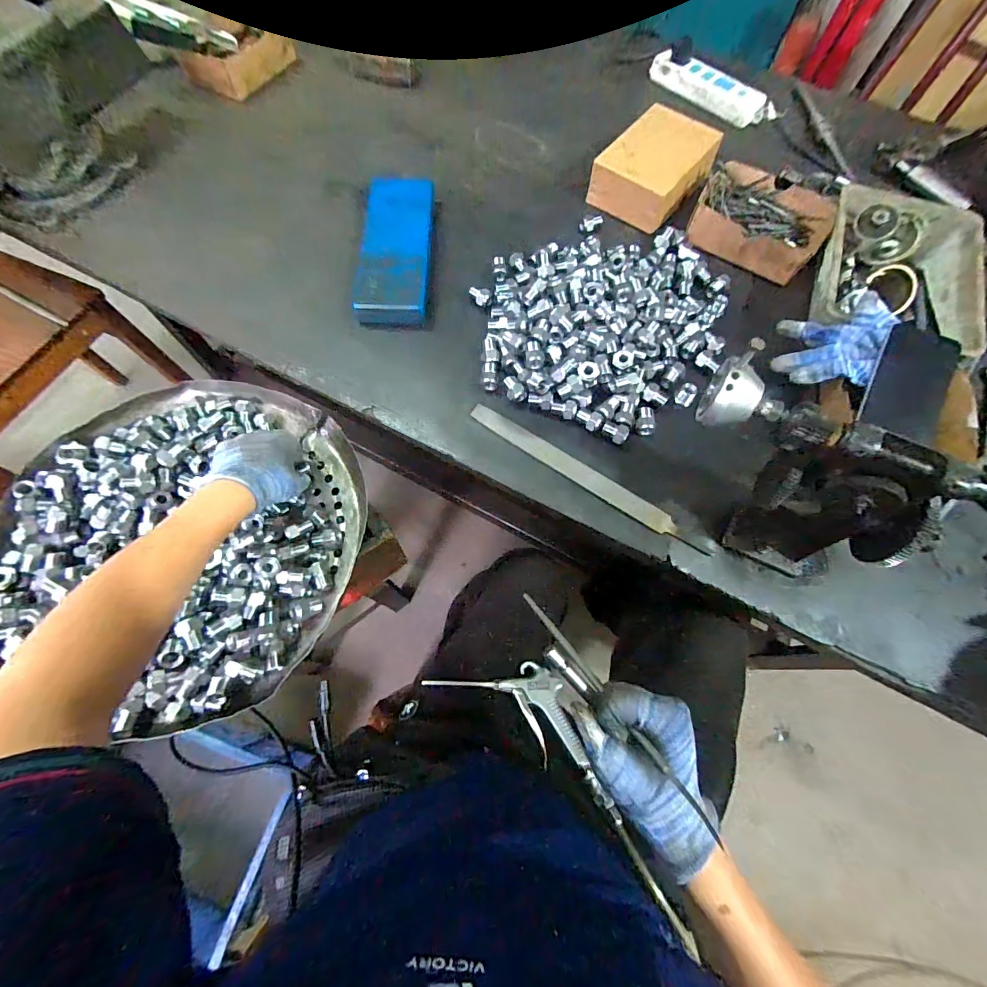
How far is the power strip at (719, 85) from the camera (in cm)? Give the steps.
Endpoints: (653, 59), (770, 120)
Physical size ≈ 22.8 cm
Size in pixels = √((770 − 653)² + (120 − 59)²) = 132 px
Focal length ≈ 420 px
Distance = focal length × physical size ÷ size in pixels = 420 × 22.8 ÷ 132 = 72.5 cm
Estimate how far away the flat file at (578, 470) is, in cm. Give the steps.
Endpoints: (470, 415), (718, 548)
Physical size ≈ 31.5 cm
Size in pixels = √((718 − 470)² + (548 − 415)²) = 281 px
Distance = focal length × physical size ÷ size in pixels = 420 × 31.5 ÷ 281 = 47.1 cm
